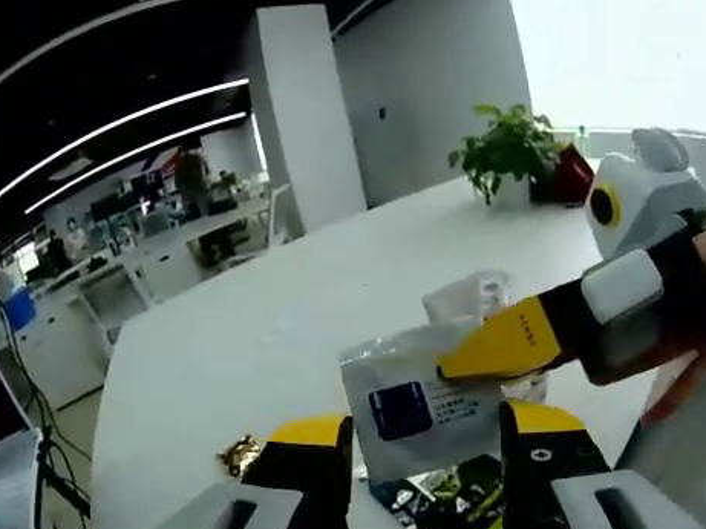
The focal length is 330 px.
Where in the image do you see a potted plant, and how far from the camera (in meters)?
(507, 151), 0.850 meters

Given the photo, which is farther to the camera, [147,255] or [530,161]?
[147,255]

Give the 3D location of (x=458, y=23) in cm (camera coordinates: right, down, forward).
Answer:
(80.5, -208.8, 212.6)

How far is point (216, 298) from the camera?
92.2 cm

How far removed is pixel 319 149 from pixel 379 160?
101.8cm

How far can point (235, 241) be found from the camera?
11.650 feet

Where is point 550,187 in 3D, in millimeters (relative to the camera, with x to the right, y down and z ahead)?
(642, -256, 903)

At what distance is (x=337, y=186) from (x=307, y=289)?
2.432 meters

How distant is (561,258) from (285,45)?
9.715ft

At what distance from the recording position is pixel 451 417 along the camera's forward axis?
111mm

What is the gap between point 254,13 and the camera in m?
2.276

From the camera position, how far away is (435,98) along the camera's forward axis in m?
2.697

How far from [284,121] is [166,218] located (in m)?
2.093

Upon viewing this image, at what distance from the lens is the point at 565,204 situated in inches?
34.18

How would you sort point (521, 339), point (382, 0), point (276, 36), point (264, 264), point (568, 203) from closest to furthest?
point (521, 339), point (568, 203), point (264, 264), point (276, 36), point (382, 0)

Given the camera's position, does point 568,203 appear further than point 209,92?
No

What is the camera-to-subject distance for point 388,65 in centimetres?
297.8

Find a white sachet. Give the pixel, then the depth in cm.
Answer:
(405, 404), 11.8 cm

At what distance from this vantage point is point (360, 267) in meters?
0.842

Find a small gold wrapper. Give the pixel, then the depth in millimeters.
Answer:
[239,454], 368 millimeters

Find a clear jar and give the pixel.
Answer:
(469, 296)
